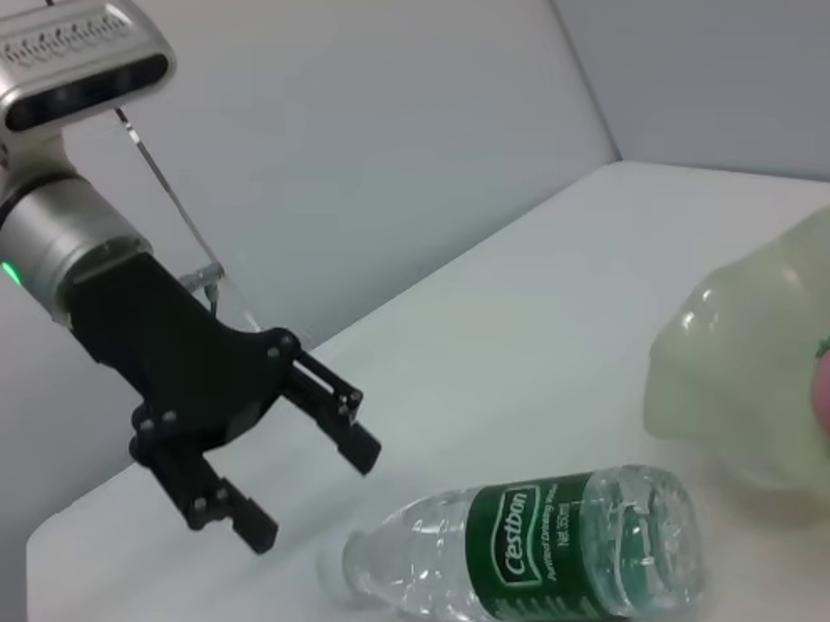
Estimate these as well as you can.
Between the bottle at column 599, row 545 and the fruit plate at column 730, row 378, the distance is 5.5 in.
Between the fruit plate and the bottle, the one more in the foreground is the bottle.
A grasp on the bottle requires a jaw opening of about 2.2 in.
